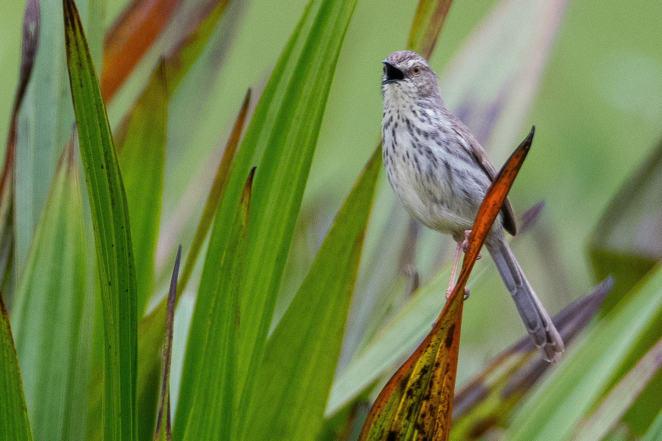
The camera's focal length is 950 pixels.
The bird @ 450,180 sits 32.9 centimetres from the camera.
